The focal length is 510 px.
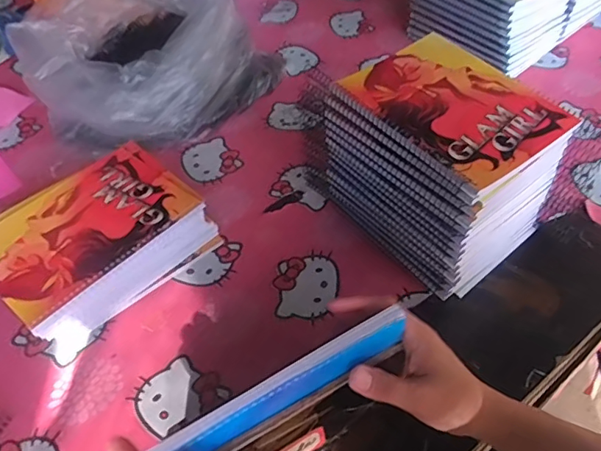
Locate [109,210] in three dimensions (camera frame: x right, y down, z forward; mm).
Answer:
(-202, -15, 581)

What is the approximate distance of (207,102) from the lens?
0.73 meters

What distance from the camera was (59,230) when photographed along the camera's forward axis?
56.9 centimetres

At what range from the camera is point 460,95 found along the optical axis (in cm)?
50.4

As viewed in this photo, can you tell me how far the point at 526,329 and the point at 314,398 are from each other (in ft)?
0.88

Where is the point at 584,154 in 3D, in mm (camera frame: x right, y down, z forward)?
(402, -101, 693)

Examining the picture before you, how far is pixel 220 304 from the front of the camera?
56.8 centimetres

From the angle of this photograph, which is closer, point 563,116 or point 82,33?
point 563,116

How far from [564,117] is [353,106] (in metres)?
0.20

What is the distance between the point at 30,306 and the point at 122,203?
0.14m

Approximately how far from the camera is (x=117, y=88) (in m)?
0.66

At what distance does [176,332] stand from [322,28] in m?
0.61

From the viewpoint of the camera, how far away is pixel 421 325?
1.282 feet

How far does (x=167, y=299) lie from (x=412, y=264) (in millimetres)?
273

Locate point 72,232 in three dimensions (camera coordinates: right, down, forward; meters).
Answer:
(-0.234, 0.009, 0.565)

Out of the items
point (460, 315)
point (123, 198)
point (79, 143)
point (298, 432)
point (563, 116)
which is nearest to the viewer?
point (298, 432)

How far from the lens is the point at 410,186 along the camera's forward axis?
1.600 feet

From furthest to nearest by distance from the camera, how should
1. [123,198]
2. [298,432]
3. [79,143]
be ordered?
[79,143] → [123,198] → [298,432]

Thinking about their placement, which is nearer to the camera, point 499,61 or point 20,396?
point 20,396

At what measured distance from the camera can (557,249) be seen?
57.0 centimetres

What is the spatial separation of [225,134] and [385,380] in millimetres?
492

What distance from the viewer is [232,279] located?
0.59 m

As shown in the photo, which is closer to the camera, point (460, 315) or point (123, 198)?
point (460, 315)
